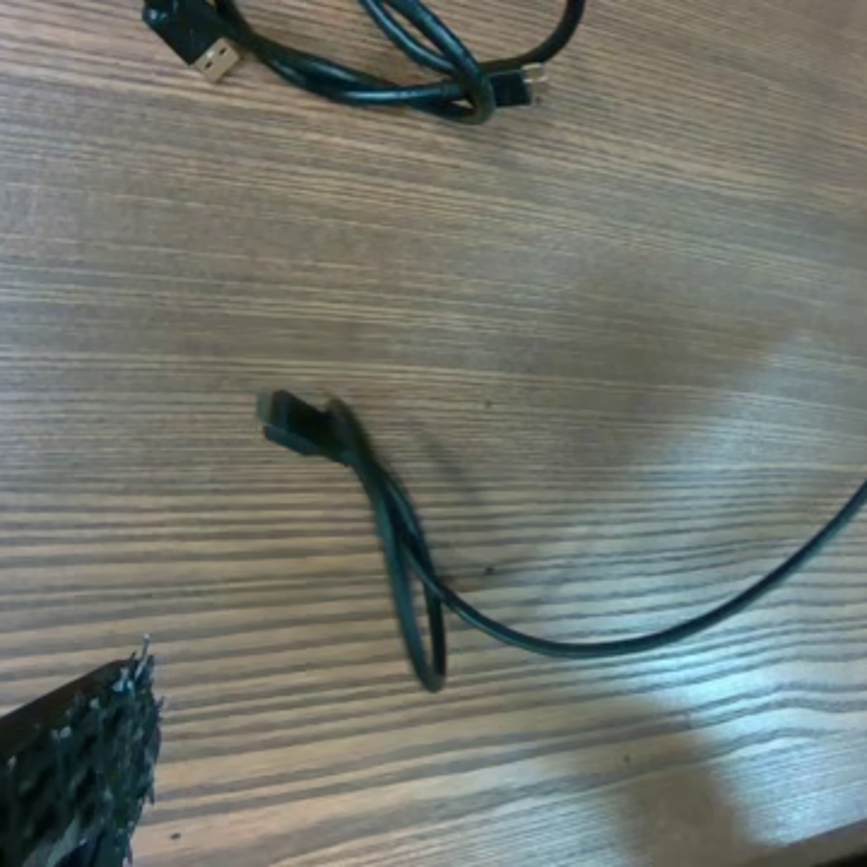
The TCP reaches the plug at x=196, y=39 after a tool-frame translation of 99 mm to the left, 77 mm up and 181 mm forward.
